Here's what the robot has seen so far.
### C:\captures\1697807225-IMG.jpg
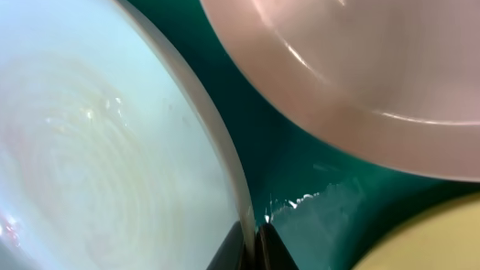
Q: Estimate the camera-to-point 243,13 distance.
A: 11.8 centimeters
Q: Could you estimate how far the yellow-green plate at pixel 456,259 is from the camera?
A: 11.5 centimeters
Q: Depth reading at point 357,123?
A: 11.6 centimeters
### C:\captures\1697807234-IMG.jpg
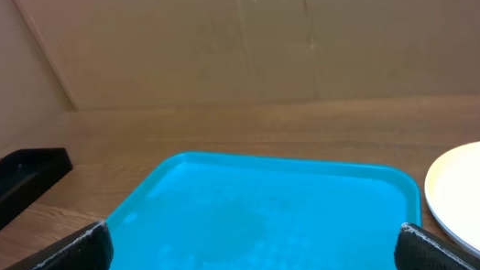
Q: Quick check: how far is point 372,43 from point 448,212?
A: 33.8 centimeters
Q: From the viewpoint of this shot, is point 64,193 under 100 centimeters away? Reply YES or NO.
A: YES
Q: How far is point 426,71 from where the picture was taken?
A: 52.1 centimeters
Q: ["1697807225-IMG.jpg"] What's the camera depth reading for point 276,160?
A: 13.8 centimeters
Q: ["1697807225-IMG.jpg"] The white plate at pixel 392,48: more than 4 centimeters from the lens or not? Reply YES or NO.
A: YES
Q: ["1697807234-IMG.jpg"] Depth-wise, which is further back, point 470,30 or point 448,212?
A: Point 470,30
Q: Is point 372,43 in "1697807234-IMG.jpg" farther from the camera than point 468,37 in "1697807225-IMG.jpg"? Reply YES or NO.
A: YES
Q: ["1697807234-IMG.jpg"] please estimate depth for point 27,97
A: 96.8 centimeters
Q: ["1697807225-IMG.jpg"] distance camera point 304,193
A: 13.8 centimeters
